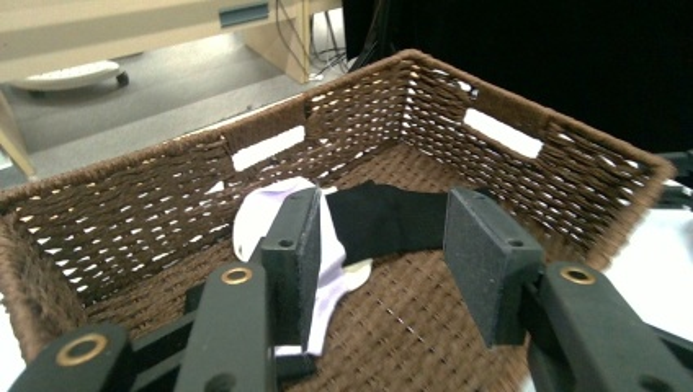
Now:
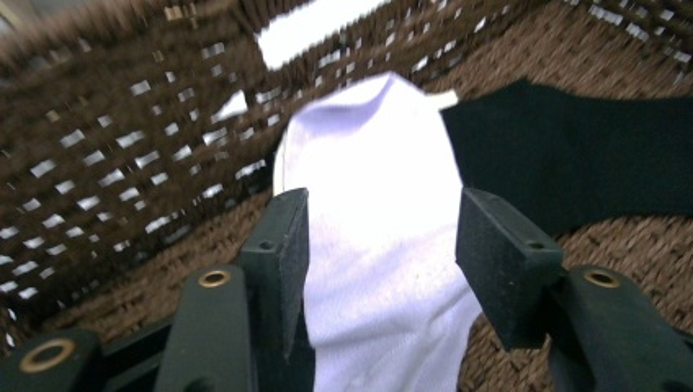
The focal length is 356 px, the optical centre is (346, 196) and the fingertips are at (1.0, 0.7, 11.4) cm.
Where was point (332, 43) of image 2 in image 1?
[269, 160]
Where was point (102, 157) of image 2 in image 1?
[151, 205]
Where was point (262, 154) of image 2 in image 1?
[228, 215]
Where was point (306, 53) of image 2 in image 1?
[256, 164]
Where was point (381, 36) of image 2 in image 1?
[295, 159]
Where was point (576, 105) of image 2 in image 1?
[400, 194]
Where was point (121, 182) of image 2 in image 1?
[155, 221]
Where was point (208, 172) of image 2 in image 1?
[197, 223]
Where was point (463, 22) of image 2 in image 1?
[345, 153]
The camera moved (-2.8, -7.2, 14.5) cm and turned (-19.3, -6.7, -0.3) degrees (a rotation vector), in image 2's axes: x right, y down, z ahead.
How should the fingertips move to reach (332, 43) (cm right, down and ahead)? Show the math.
Same point in image 1: (269, 160)
Lens distortion: small
With the camera's turn undone = (269, 160) rotated by (19.3, 6.7, 0.3) degrees = (307, 31)
Shift in x = 307 - 332 = -25 px
Pixels from centre = 307 - 346 = -39 px
Depth = (focal length * move right - pixels from centre * move ahead) / shift = (356 * (-2.8) - (-39) * 14.5) / (-25) = (-996.8 - (-565.5)) / (-25) = -431.3 / (-25) = 17.3 cm
Right of the camera = (x - centre x) * depth / focal length = (332 - 346) * 17.3 / 356 = -0.7 cm
Down from the camera = (y - centre y) * depth / focal length = (43 - 196) * 17.3 / 356 = -7.4 cm
Offset = (right, down, depth) - fingertips = (-0.7, -7.4, 17.3) - (1.0, 0.7, 11.4) = (-1.7, -8.1, 5.9) cm
Between the fingers? no
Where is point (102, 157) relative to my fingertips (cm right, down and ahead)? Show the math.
Same point in image 1: (151, 205)
Lens distortion: small
With the camera's turn undone = (151, 205) rotated by (19.3, 6.7, 0.3) degrees = (195, 83)
Shift in x = 195 - 102 = 93 px
Pixels from centre = 195 - 346 = -151 px
Depth = (focal length * move right - pixels from centre * move ahead) / shift = (356 * (-2.8) - (-151) * 14.5) / 93 = (-996.8 - (-2189.5)) / 93 = 1192.7 / 93 = 12.8 cm
Right of the camera = (x - centre x) * depth / focal length = (102 - 346) * 12.8 / 356 = -8.8 cm
Down from the camera = (y - centre y) * depth / focal length = (157 - 196) * 12.8 / 356 = -1.4 cm
Offset = (right, down, depth) - fingertips = (-8.8, -1.4, 12.8) - (1.0, 0.7, 11.4) = (-9.8, -2.1, 1.4) cm
Between the fingers? no
